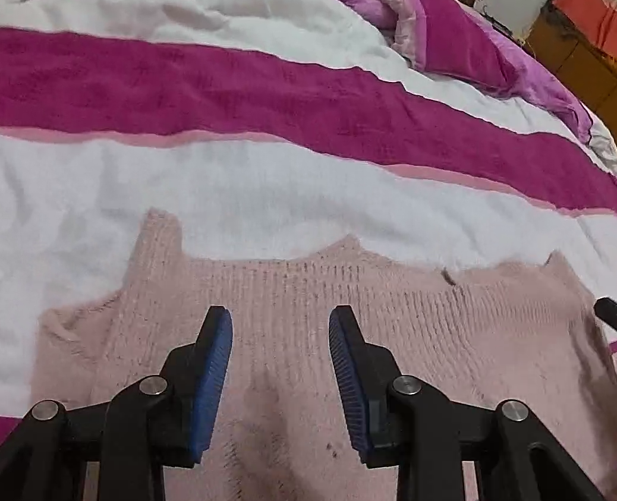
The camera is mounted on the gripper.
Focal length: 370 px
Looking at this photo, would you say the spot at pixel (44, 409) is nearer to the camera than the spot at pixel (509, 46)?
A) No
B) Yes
B
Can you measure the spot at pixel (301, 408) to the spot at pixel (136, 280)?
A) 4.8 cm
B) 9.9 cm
B
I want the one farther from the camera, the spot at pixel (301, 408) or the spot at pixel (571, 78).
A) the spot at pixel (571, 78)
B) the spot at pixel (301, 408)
A
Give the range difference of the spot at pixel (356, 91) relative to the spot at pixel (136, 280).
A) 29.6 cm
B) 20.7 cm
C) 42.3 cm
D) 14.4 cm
B
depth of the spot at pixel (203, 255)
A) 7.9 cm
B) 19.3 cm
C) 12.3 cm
B
